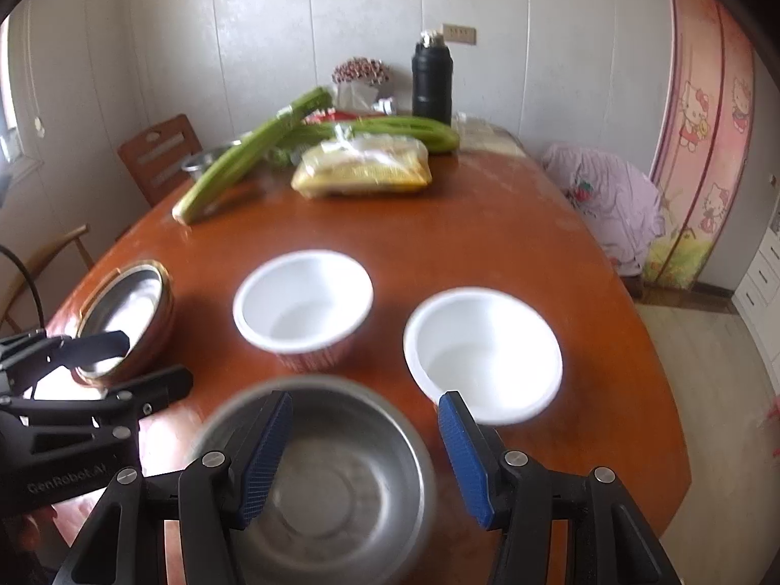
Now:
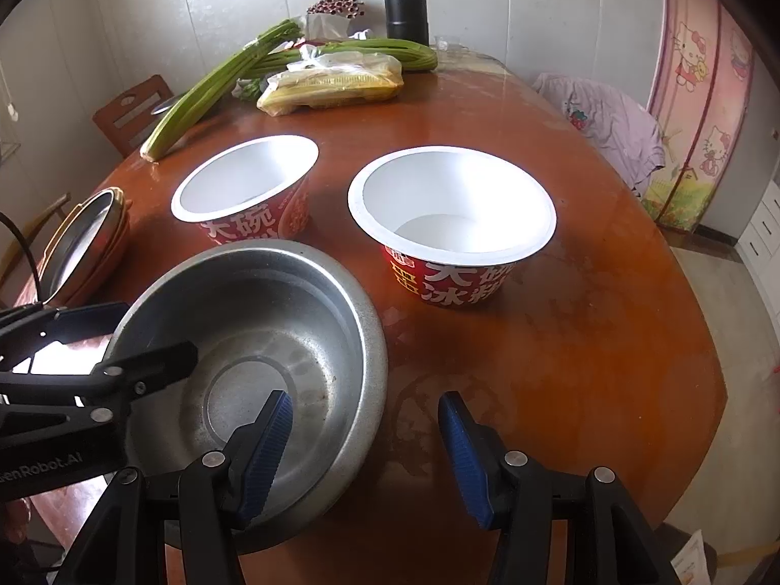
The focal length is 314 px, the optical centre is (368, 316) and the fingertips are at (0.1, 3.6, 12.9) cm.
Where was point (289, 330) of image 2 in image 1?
[349, 447]
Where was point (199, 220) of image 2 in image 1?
[267, 347]
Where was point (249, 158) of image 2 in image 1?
[301, 274]
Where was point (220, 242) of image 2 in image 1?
[288, 369]
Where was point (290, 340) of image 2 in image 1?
[349, 455]
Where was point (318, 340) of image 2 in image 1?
[374, 459]
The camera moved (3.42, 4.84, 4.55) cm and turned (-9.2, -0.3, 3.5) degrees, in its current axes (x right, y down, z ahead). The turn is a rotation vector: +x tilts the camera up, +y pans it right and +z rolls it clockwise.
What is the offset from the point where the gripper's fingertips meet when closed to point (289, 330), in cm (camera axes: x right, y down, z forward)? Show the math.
Same point in image 1: (349, 447)
Lens distortion: small
Corrected for the turn = (349, 447) rotated by (9.2, 0.3, -3.5) degrees = (358, 392)
Parallax in x = 358 - 289 = 69 px
Pixels from centre = 358 - 368 = -10 px
Depth = (focal length × move right - pixels from centre × move ahead) / parallax = (314 × 3.42 - (-10) × 4.55) / 69 = (1073.88 - (-45.5)) / 69 = 1119.38 / 69 = 16.2 cm
Right of the camera = (x - centre x) × depth / focal length = (289 - 368) × 16.2 / 314 = -4.1 cm
Down from the camera = (y - centre y) × depth / focal length = (330 - 316) × 16.2 / 314 = 0.7 cm
From the fingertips = (right, down, depth) - fingertips = (-4.1, 0.7, 16.2) - (0.1, 3.6, 12.9) = (-4.2, -2.9, 3.3) cm
Between the fingers? no
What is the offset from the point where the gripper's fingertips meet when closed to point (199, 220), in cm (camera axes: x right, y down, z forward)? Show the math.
Same point in image 1: (267, 347)
Lens distortion: too large to triangulate
Depth ≈ 15.7 cm
Right of the camera ≈ -9.7 cm
Down from the camera ≈ -5.5 cm
From the fingertips = (right, down, depth) - fingertips = (-9.7, -5.5, 15.7) - (0.1, 3.6, 12.9) = (-9.8, -9.1, 2.8) cm
Between the fingers? no
